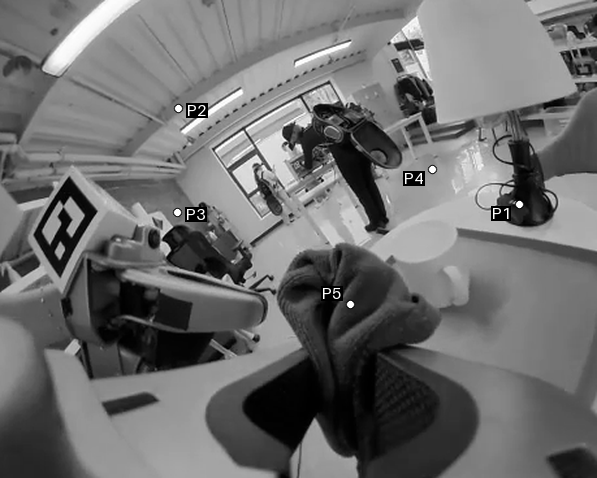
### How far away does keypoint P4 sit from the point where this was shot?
approximately 218 cm

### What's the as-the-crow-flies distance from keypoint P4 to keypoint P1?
approximately 261 cm

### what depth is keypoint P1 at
approximately 19 cm

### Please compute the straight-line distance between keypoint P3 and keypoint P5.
approximately 447 cm

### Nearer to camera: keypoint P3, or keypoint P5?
keypoint P5

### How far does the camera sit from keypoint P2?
approximately 258 cm

